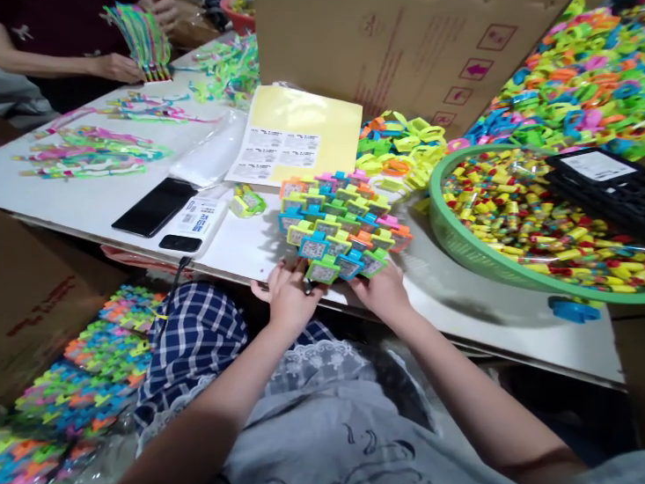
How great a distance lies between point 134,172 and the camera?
1.702 ft

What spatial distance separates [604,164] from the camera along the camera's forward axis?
41.0 centimetres

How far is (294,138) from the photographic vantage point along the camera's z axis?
22.49 inches

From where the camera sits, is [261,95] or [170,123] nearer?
[261,95]

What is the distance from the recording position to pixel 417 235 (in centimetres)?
51.8

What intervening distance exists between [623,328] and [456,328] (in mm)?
274

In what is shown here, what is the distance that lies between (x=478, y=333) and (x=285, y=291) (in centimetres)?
30.1

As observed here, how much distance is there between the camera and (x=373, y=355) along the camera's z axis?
0.460 m

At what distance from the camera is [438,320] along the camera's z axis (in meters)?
0.437

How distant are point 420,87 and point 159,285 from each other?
42.11 inches

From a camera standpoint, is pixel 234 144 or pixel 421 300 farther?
pixel 234 144

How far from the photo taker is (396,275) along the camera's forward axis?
0.404 metres

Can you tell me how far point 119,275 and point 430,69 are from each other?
42.53 inches

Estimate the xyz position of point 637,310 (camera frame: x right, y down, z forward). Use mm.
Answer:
(484, 138, 465)

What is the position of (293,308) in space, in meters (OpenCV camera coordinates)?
(-0.041, 0.121, 0.379)

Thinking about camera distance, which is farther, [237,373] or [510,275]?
[510,275]

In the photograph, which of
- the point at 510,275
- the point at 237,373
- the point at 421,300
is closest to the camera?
the point at 237,373

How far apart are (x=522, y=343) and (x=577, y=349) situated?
87 mm

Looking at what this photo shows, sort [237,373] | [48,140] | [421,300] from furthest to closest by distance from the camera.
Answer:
[48,140] → [421,300] → [237,373]

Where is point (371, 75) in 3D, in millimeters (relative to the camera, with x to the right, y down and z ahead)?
(103, -464, 566)

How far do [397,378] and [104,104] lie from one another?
3.255ft

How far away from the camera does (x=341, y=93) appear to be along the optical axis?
61.6 cm

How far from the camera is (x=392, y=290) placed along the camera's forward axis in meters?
0.383
